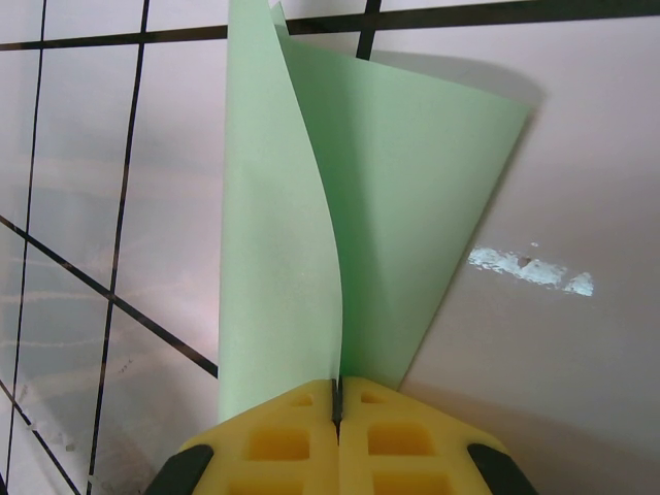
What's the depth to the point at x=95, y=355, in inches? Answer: 6.9in or so.
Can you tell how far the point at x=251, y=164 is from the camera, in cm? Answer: Roughly 9.8cm.
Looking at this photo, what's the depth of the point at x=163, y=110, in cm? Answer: I'd say 14.0cm.
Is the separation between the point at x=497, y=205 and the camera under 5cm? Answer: no
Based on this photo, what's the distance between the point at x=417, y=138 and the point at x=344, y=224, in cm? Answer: 2.3cm
